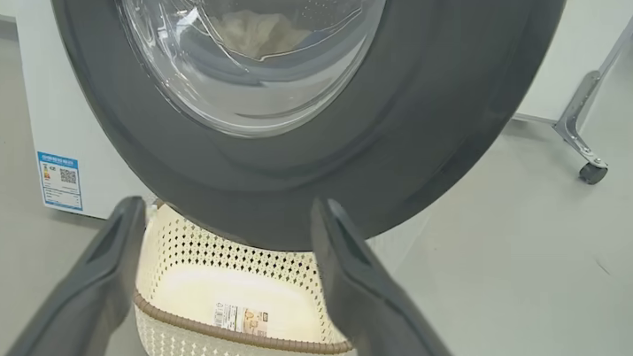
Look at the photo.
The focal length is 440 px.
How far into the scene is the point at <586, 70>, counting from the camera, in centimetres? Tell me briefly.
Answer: The estimated depth of the point at <586, 70> from the camera is 125.0 centimetres.
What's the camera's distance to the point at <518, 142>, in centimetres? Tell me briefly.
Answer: The point at <518, 142> has a depth from the camera of 134.6 centimetres.
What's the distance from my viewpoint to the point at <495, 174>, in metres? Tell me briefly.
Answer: The estimated depth of the point at <495, 174> from the camera is 1.158 metres.
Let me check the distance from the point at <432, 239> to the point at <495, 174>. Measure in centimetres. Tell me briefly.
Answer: The 3D distance between the point at <432, 239> and the point at <495, 174> comes to 37.2 centimetres.
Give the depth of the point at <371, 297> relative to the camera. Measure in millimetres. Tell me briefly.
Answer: The camera sees the point at <371, 297> at a depth of 78 millimetres.
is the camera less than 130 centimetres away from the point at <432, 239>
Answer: Yes
